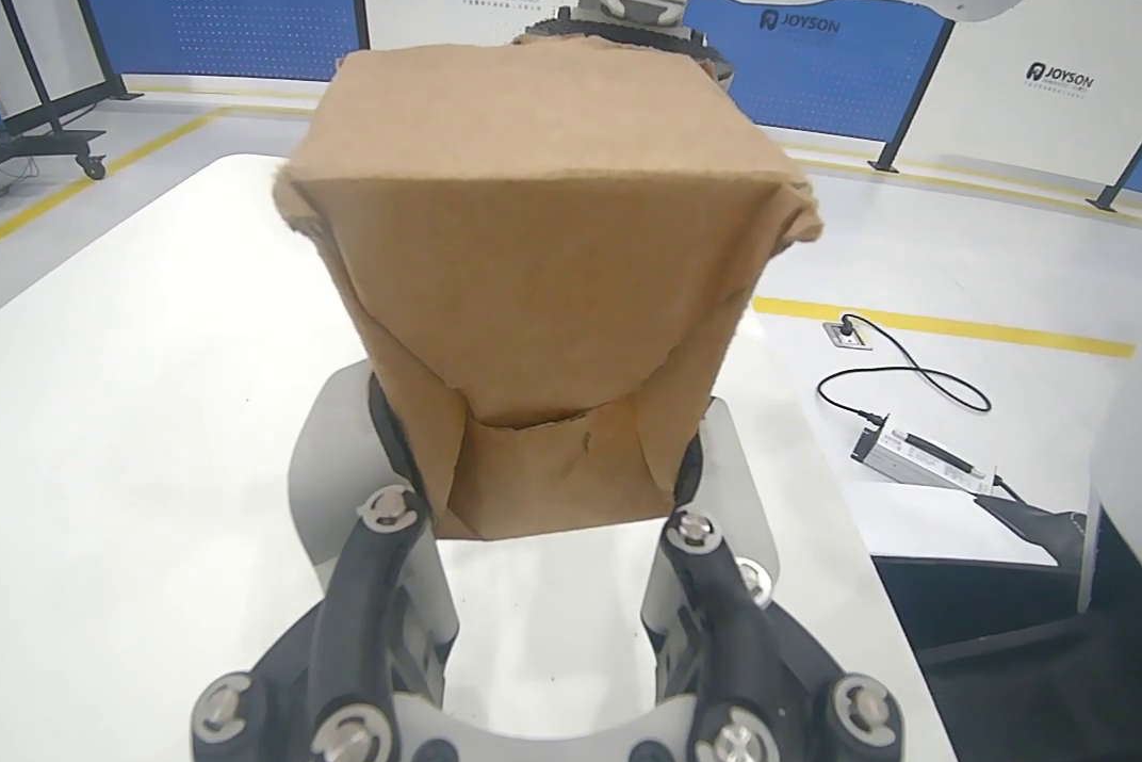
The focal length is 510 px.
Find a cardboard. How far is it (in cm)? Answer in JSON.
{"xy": [544, 234], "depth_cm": 6.5}
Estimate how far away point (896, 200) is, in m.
2.462
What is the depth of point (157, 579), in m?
0.227
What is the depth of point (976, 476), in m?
1.075
